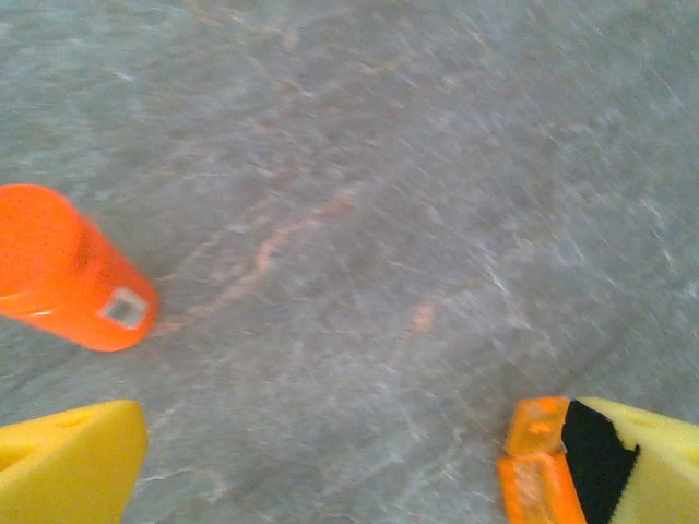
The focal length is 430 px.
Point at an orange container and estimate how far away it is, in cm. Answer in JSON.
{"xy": [69, 284], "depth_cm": 17.6}
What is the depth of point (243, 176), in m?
0.311
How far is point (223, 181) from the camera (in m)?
0.308
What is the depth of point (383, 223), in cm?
30.7
